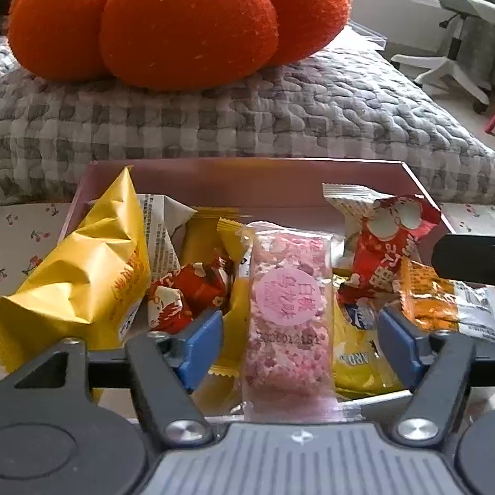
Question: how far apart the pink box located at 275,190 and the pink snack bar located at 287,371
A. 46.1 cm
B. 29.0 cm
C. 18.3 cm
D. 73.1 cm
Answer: C.

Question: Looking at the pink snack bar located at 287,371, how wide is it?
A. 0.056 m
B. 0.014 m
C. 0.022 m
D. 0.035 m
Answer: D.

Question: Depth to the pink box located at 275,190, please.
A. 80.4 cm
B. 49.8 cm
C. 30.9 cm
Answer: C.

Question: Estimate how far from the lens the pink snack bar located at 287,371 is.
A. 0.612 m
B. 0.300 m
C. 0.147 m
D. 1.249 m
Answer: C.

